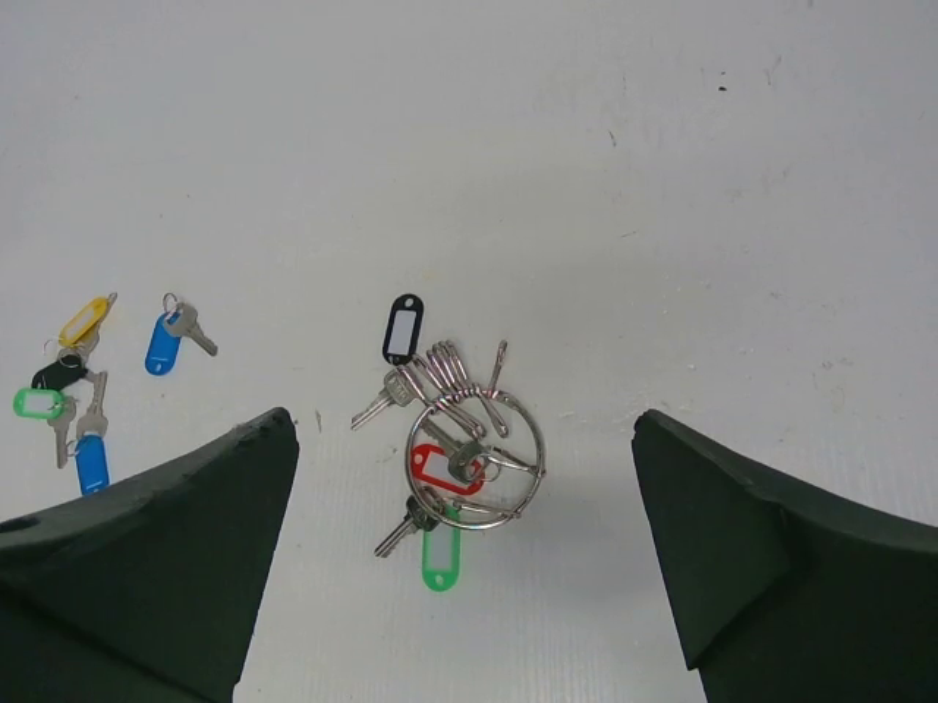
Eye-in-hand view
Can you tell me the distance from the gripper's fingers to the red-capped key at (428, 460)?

approx. 207mm

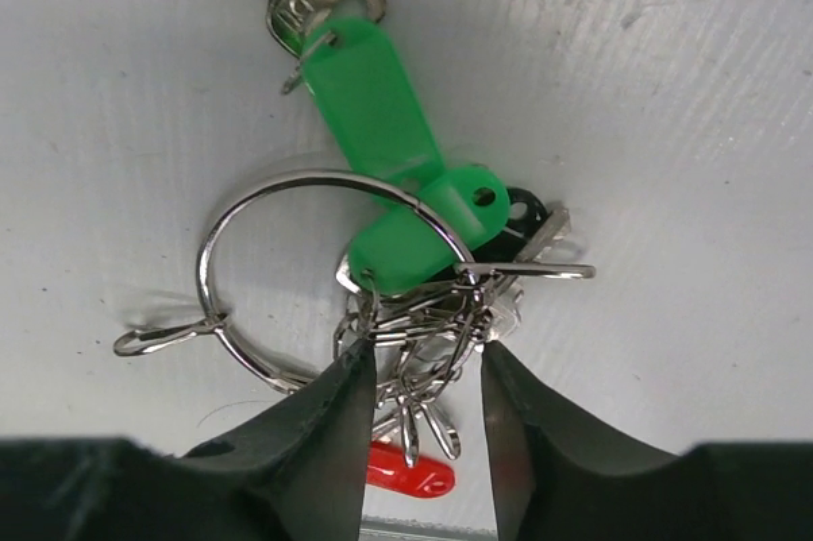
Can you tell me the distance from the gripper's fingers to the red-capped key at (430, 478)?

approx. 83mm

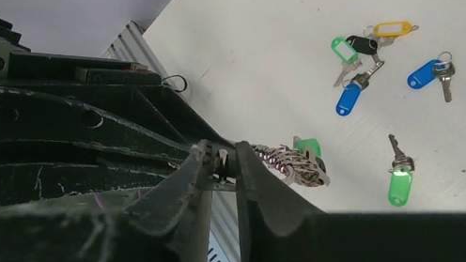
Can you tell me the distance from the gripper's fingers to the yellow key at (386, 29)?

approx. 438mm

